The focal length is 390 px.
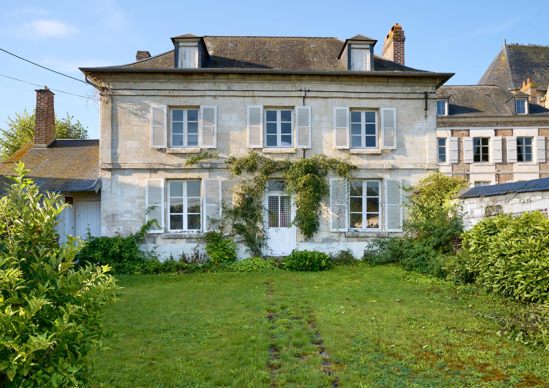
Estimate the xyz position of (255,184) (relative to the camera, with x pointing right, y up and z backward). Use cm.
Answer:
(-55, 29, -1135)

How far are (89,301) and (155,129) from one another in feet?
31.6

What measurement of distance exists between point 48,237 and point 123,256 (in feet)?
27.7

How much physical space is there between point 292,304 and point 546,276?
387cm

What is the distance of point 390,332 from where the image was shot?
16.9 ft

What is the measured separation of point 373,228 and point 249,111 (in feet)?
16.8

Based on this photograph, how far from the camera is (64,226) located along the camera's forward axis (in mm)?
11392

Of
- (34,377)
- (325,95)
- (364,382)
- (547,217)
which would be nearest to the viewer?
(34,377)

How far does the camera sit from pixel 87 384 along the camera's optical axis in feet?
8.74

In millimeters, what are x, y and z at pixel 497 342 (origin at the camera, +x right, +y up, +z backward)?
(2694, -1789, -4721)

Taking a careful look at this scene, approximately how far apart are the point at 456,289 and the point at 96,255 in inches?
337

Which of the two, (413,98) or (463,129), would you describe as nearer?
(413,98)

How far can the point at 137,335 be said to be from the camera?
5.19 meters

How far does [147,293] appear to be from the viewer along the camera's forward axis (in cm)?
796

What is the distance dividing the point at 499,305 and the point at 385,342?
2.60 metres

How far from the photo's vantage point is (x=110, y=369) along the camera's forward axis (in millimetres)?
4049

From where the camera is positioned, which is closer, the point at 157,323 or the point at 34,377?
the point at 34,377

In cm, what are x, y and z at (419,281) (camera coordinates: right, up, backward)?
(316, -190, -851)

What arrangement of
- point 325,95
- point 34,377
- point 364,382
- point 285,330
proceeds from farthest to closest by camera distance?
point 325,95
point 285,330
point 364,382
point 34,377

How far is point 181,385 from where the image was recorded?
3698mm

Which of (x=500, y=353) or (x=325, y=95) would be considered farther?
(x=325, y=95)

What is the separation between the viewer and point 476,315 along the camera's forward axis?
573 centimetres

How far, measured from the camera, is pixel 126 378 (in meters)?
3.83
